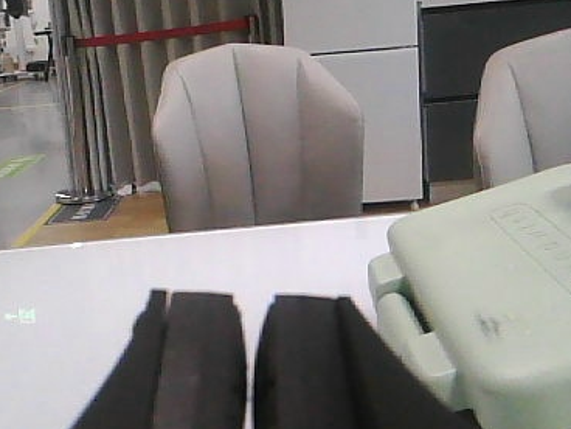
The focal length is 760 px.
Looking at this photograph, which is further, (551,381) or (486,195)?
(486,195)

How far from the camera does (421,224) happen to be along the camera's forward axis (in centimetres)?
55.1

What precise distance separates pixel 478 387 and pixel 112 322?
16.19 inches

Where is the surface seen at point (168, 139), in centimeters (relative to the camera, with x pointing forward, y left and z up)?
(162.5, 25.3, 16.2)

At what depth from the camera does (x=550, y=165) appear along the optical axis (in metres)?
1.387

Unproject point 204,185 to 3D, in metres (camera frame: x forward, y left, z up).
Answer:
(1.709, 0.184, 0.065)

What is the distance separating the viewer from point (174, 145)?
163.5 cm

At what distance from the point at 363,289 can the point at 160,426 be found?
2.120ft

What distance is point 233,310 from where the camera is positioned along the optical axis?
11.2 cm

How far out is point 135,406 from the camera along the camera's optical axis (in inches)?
3.28

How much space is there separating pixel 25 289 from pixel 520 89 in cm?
95.5

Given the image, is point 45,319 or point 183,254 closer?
point 45,319

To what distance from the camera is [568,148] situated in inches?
54.91

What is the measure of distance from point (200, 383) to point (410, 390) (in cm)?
2.5

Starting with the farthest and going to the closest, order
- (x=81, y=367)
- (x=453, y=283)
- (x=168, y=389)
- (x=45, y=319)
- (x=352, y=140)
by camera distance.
(x=352, y=140) > (x=45, y=319) > (x=81, y=367) > (x=453, y=283) > (x=168, y=389)

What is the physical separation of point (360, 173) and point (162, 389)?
1663 mm

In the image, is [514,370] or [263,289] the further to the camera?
[263,289]

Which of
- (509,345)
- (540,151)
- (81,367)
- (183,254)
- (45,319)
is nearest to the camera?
(509,345)

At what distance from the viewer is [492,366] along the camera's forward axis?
1.213 feet

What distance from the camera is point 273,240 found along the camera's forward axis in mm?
880

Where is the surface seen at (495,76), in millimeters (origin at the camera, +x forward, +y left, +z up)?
(1374, -378, 248)

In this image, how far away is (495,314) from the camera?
40.9cm

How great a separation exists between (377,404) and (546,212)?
0.450 m
